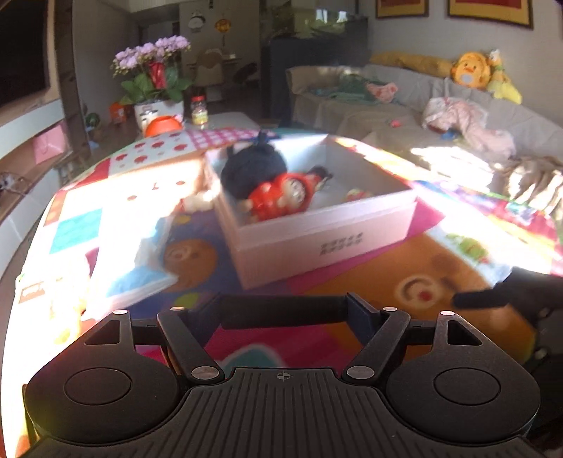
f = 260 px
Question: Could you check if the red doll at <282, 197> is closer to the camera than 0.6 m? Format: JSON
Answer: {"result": true}

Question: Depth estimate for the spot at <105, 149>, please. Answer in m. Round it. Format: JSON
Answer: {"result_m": 2.28}

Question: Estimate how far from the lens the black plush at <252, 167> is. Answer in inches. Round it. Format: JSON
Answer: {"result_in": 12}

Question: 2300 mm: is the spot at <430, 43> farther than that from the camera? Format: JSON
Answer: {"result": false}

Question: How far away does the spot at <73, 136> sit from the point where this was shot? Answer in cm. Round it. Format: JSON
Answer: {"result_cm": 179}

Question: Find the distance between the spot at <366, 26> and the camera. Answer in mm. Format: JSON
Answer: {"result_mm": 1864}

